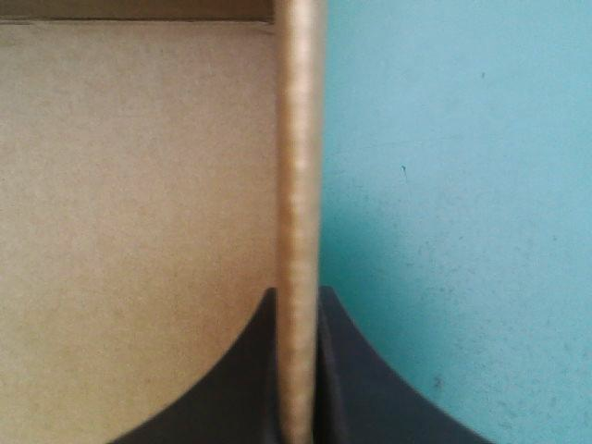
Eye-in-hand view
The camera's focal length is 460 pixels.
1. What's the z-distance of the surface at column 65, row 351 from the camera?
16.4 centimeters
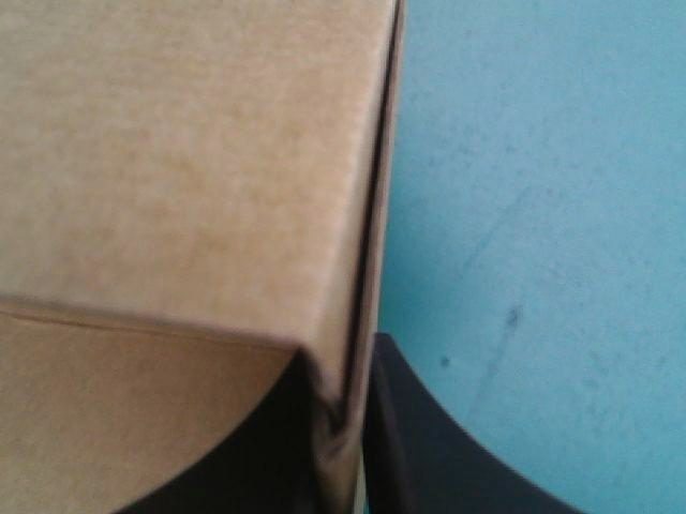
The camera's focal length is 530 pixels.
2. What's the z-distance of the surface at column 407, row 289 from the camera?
25.2 centimeters
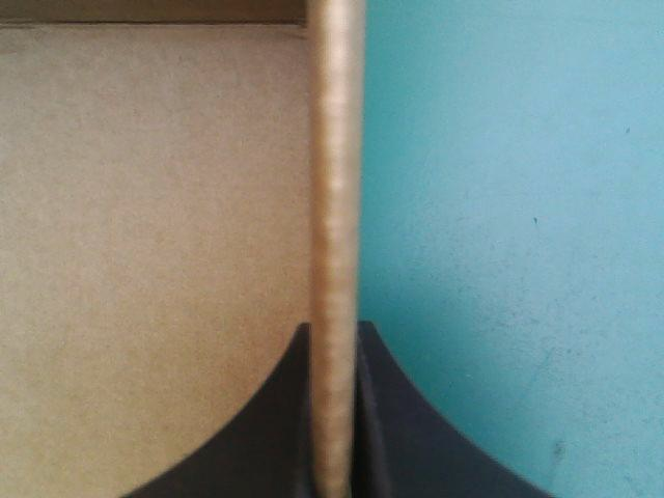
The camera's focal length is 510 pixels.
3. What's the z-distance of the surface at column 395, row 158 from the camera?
40.2 centimeters
